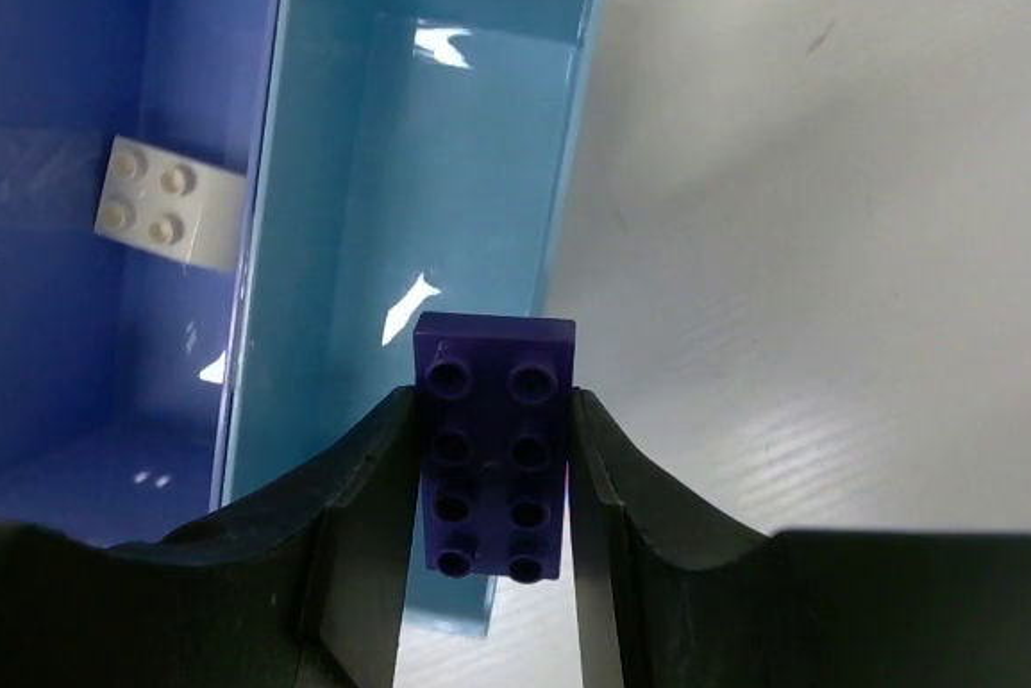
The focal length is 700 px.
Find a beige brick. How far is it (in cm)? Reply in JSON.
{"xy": [163, 201], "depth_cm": 21.9}
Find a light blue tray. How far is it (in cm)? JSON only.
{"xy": [454, 143], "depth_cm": 23.2}
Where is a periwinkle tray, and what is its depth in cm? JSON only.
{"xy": [24, 285], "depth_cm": 19.6}
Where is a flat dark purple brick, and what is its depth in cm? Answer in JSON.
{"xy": [494, 445], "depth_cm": 13.6}
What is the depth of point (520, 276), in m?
0.237
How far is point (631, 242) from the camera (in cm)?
23.8
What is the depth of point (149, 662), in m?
0.046
